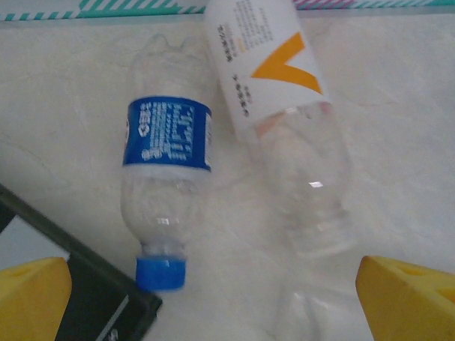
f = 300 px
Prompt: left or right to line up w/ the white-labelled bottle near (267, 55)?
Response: Right

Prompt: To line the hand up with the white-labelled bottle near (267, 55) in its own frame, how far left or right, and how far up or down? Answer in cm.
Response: Right: 3.3 cm and up: 5.2 cm

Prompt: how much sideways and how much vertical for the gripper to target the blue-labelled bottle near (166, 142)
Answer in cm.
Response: Left: 2.6 cm and up: 0.8 cm

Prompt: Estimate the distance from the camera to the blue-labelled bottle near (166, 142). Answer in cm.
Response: 17.0 cm

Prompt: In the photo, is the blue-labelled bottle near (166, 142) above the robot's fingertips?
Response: Yes

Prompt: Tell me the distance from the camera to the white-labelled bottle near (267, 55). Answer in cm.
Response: 17.7 cm

